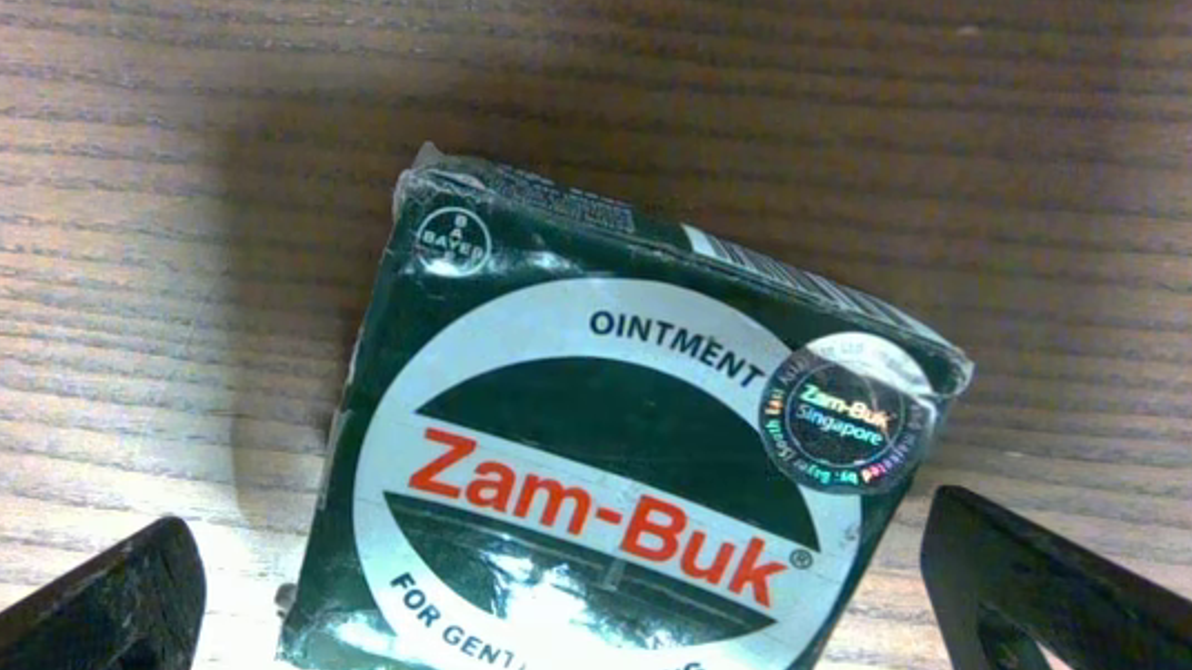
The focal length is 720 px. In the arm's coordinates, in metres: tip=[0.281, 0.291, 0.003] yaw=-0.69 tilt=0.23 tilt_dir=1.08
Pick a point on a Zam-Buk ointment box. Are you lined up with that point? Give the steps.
Zam-Buk ointment box: pixel (617, 466)
Where the gripper would land: (543, 573)
Error right in the picture ≈ 0.009 m
Error up in the picture ≈ 0.018 m
Picture right, in the arm's axes = (cos(yaw), sin(yaw)) = (cos(-0.69), sin(-0.69)) = (0.771, -0.637)
Picture up, in the arm's axes = (-sin(yaw), cos(yaw)) = (0.637, 0.771)
Move = error right * picture right + error up * picture up = 0.009 * (0.771, -0.637) + 0.018 * (0.637, 0.771) = (0.018, 0.008) m
Target = tip + move = (0.281, 0.291) + (0.018, 0.008) = (0.299, 0.299) m
Length of the move = sqrt(0.018^2 + 0.008^2) = 0.01970 m
Lined up (within 0.02 m)? 0.01970 < 0.02, so yes
